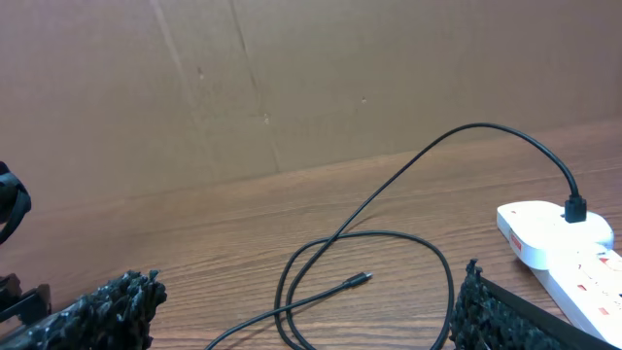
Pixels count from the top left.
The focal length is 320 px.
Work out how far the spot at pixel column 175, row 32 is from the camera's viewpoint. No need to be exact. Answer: 0.57m
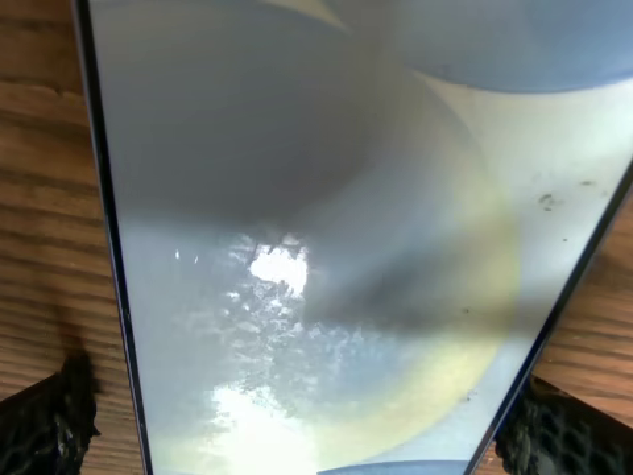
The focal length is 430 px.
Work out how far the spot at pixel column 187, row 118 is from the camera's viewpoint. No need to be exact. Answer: 0.06m
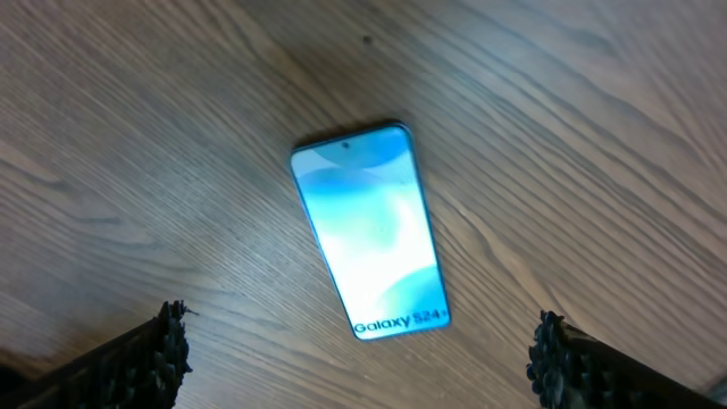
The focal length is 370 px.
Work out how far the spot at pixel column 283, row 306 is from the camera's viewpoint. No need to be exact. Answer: 0.28m
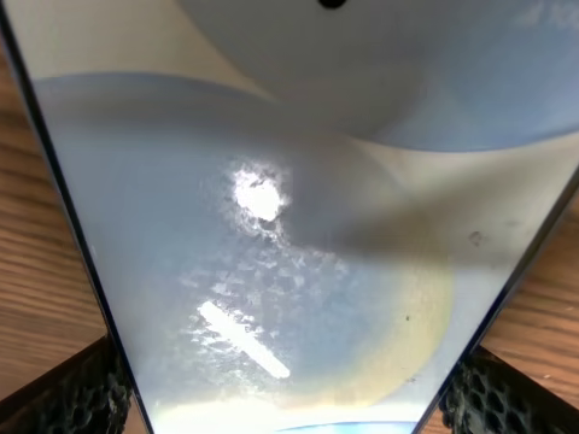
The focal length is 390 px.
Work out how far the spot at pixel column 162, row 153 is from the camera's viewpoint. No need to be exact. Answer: 0.06m
